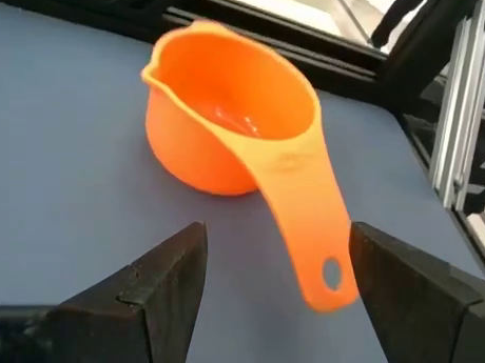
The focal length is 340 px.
gripper centering move for the orange cup: left: 2.0 cm, up: 1.8 cm
tool tip to the orange cup along axis: 10.3 cm
